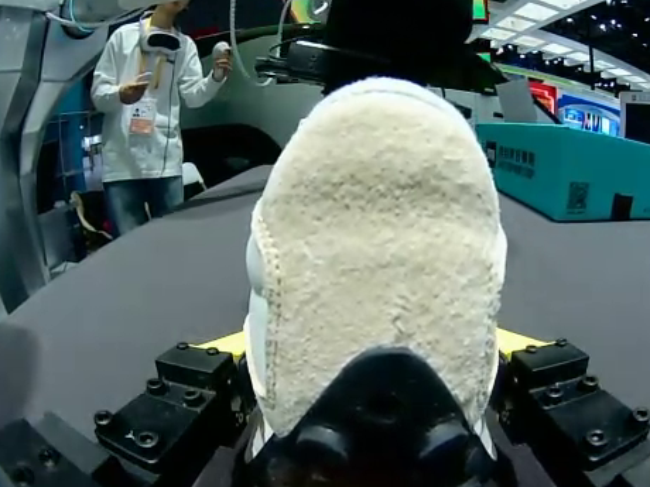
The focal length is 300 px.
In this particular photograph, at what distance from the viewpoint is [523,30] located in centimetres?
449.5

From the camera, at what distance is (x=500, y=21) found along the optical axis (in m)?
4.58

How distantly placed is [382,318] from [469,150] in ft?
0.15

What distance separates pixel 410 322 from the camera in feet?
0.20

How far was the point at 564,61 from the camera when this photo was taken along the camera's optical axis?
444.8cm

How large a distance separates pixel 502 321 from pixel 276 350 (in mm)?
160

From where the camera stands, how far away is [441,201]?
0.06 m

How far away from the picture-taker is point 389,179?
0.06 m

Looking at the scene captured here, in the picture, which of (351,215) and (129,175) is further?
(129,175)

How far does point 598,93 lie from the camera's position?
423.3 centimetres

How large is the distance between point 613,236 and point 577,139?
0.485 ft

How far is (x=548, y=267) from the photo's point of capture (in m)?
0.22

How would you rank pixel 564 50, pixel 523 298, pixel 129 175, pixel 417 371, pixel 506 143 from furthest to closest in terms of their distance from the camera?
pixel 564 50
pixel 129 175
pixel 506 143
pixel 523 298
pixel 417 371

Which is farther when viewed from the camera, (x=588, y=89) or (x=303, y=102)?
(x=588, y=89)

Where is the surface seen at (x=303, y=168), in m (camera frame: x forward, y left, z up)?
(0.067, 0.005, 0.017)

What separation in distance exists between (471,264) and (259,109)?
2728 millimetres

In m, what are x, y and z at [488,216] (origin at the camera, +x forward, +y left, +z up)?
(0.065, -0.039, 0.006)

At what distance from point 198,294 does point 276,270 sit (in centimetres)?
18.1

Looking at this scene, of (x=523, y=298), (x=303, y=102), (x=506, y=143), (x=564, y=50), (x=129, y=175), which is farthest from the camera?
(x=564, y=50)

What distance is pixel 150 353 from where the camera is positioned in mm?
153

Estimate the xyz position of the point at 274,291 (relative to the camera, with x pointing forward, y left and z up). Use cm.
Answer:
(6.7, 1.2, -1.1)

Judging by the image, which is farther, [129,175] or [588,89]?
[588,89]

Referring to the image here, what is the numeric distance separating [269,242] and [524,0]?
788.9cm
